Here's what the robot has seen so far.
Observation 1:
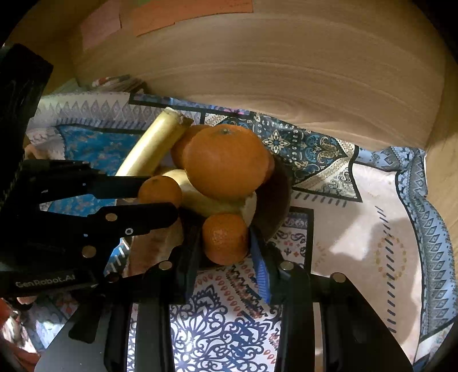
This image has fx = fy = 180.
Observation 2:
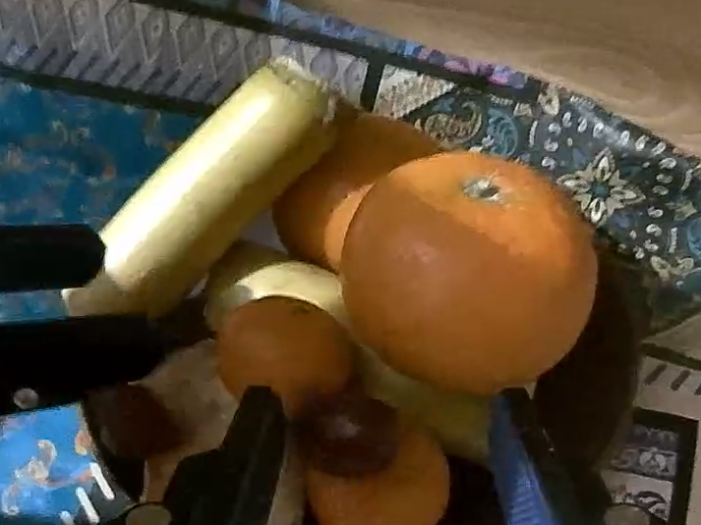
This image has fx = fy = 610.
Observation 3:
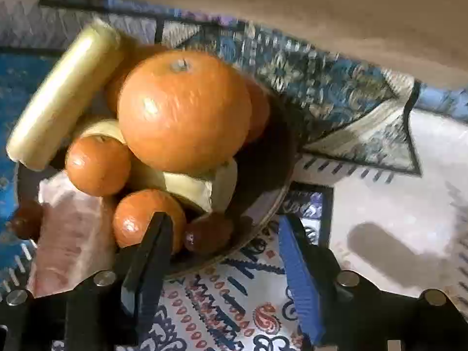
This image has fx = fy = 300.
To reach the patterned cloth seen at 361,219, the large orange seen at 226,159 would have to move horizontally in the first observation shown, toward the right.
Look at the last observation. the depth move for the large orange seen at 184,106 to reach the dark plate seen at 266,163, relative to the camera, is farther
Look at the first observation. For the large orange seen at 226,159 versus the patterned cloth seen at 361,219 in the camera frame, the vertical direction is up.
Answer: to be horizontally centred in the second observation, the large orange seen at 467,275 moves left.
